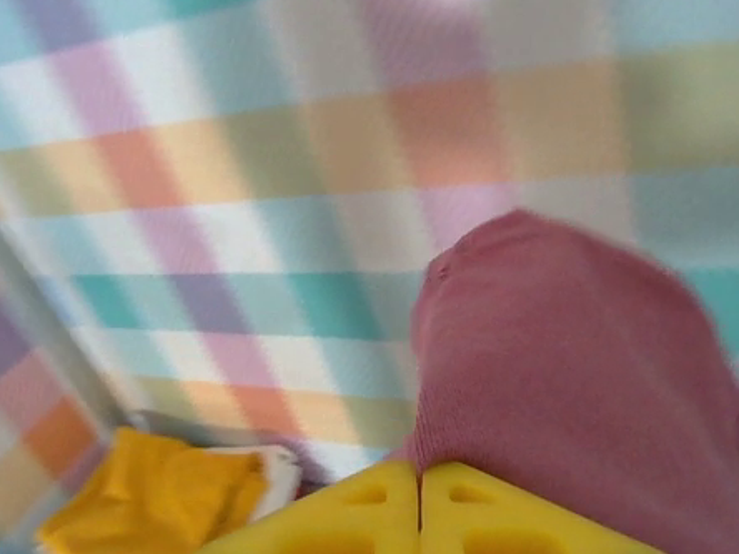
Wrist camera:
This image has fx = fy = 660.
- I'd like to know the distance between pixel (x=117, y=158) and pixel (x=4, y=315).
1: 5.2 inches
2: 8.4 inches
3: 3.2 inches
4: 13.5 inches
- 4
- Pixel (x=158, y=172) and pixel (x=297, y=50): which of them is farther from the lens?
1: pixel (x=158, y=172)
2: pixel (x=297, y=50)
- 1
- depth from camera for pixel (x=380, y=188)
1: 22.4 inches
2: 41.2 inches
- 1
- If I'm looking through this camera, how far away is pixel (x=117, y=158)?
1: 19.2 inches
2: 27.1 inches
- 2
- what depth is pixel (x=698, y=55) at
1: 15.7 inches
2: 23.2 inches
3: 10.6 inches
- 1
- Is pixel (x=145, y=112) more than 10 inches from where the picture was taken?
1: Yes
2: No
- 1
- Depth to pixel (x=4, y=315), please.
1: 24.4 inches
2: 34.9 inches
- 2
